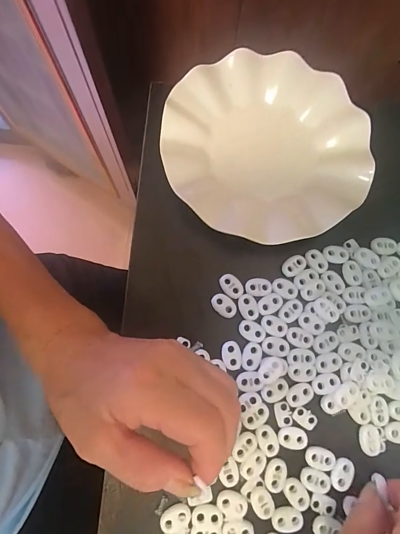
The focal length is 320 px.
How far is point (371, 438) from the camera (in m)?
0.24
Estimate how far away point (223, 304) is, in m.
0.26
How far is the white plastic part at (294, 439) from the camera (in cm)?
24.2
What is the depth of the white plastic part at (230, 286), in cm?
26.5
